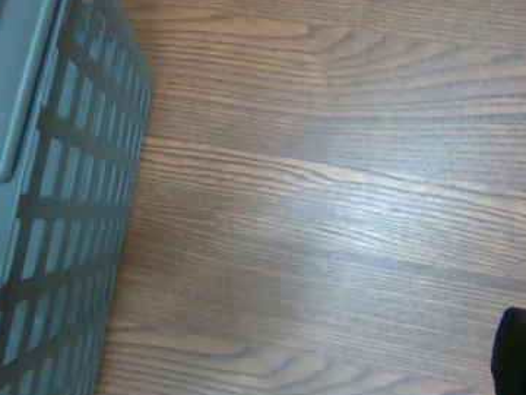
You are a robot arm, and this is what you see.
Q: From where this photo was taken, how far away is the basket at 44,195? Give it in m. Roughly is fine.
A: 0.20
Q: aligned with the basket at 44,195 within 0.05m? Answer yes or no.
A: no
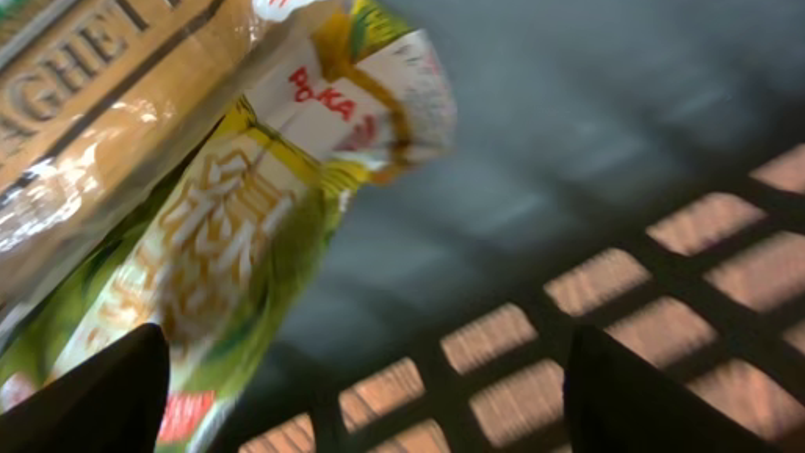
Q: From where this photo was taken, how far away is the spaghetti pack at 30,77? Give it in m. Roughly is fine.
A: 0.08
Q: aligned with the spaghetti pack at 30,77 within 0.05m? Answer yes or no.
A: no
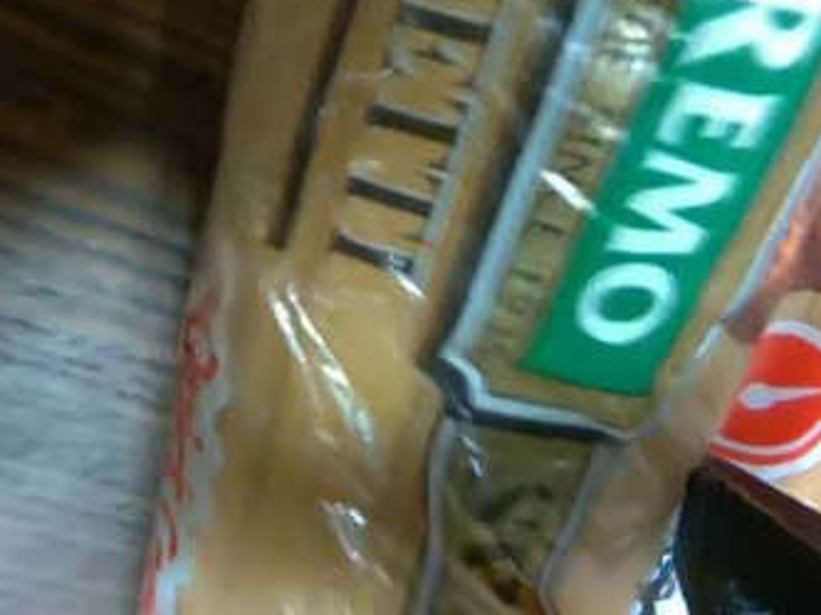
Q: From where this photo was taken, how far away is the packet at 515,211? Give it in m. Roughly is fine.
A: 0.07
